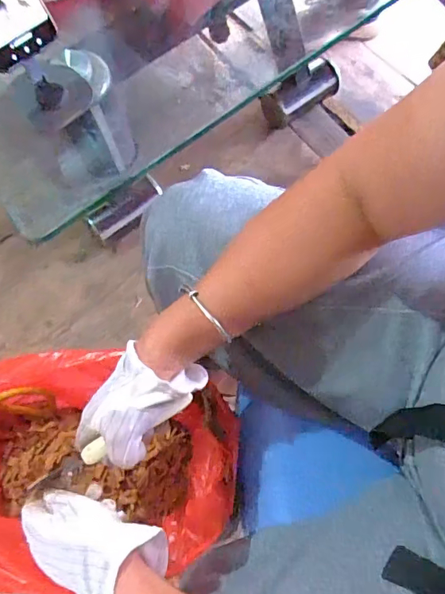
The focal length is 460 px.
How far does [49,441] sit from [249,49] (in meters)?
0.98

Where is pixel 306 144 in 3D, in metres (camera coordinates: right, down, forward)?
(0.192, -0.347, 1.065)

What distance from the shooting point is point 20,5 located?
0.45 metres

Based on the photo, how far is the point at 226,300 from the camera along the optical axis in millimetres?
398

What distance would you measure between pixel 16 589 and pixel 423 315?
440 millimetres

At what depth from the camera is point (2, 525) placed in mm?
425

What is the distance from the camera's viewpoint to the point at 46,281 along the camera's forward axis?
0.99m

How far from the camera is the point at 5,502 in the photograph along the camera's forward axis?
19.84 inches

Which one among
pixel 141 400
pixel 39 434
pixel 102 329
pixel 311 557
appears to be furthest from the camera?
pixel 102 329

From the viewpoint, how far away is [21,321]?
96.1 centimetres

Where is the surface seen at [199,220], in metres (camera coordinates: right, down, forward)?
(-0.021, -0.071, 0.440)

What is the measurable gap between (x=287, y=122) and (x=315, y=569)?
35.19 inches

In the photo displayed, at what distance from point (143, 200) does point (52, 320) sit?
0.32 m

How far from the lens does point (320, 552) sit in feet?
1.38

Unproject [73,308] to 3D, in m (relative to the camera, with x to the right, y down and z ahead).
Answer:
(-0.317, 0.028, 0.983)

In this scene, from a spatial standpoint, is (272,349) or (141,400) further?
(272,349)

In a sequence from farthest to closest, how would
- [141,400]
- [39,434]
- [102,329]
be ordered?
[102,329] → [39,434] → [141,400]

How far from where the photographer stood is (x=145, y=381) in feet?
1.22

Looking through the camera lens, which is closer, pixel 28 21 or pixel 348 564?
pixel 348 564

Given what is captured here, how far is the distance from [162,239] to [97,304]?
0.57 meters

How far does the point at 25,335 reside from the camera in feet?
3.13

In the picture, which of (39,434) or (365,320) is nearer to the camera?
(365,320)

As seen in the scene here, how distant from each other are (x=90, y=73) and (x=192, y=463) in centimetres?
47.5
